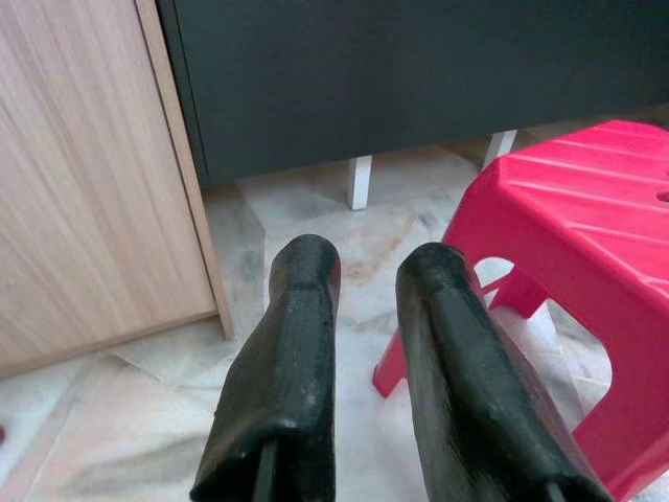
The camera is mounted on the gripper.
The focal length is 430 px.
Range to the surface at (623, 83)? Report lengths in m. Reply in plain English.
Somewhere near 0.962 m.
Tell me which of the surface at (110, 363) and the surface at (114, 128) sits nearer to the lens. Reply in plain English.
The surface at (114, 128).
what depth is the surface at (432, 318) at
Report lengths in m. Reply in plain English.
I'd say 0.072 m.
